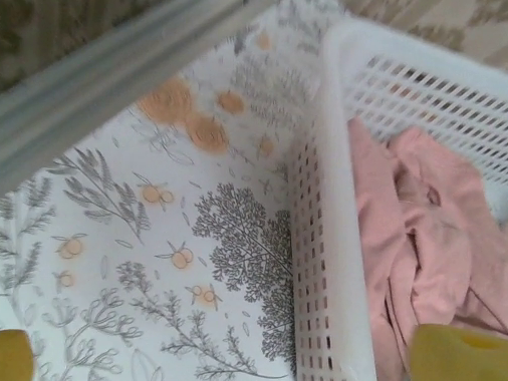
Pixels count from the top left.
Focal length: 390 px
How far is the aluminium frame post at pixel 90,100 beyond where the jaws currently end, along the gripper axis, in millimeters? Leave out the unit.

217

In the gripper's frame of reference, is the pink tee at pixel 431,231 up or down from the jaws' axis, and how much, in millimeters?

down by 56

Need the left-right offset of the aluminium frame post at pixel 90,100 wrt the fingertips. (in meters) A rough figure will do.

left by 0.09

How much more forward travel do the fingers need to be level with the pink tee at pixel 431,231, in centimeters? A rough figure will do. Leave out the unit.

15

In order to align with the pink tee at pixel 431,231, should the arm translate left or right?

right

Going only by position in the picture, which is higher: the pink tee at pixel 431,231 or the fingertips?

the pink tee at pixel 431,231

